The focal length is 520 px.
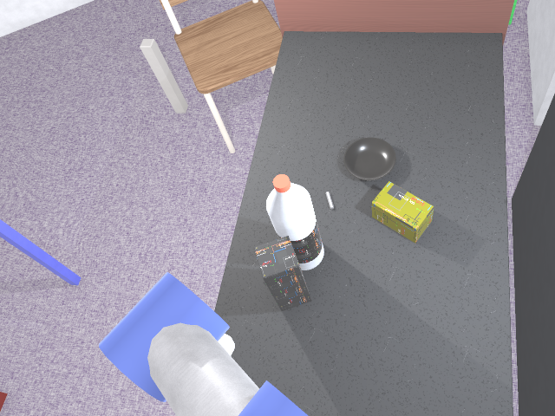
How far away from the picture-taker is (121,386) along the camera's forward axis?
209.0cm

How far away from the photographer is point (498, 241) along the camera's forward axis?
1.119 m

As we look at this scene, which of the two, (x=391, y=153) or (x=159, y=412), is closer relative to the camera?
(x=391, y=153)

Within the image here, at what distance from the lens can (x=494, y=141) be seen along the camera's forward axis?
124.5cm

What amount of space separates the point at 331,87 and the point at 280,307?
25.42 inches

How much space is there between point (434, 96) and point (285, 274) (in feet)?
2.254

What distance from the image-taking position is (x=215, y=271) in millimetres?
2262

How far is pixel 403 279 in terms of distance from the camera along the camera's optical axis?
1118mm

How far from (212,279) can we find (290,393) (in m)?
1.239

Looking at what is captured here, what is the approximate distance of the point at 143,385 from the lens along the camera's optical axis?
46.6 centimetres

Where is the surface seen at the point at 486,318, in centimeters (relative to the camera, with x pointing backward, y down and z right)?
(-104.3, 22.9, 43.1)

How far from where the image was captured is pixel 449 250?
3.706 ft

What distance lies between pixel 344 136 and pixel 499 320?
0.586m

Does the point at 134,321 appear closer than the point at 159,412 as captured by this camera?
Yes

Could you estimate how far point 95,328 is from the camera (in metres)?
2.236

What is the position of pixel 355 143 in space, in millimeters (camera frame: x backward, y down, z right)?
(-1287, -162, 195)
